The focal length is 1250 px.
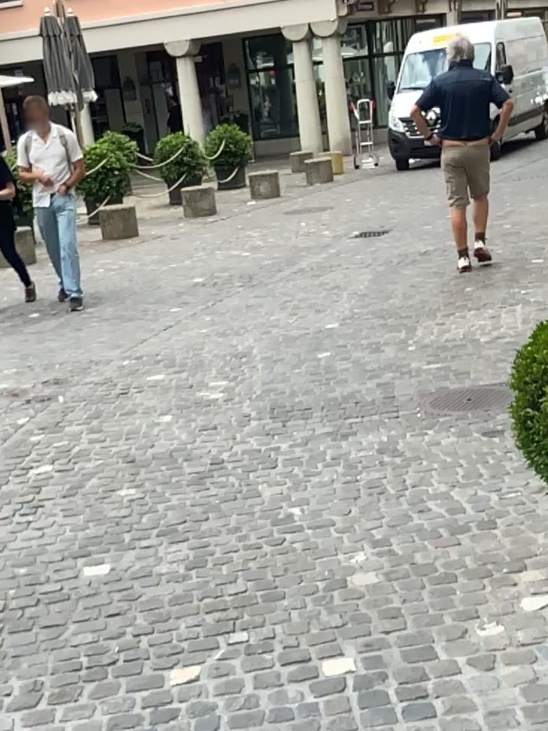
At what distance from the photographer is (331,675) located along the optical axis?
3497 millimetres

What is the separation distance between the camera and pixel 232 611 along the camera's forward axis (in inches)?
160

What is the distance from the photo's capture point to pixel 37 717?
3.49m

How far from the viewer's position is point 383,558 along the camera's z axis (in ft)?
14.2
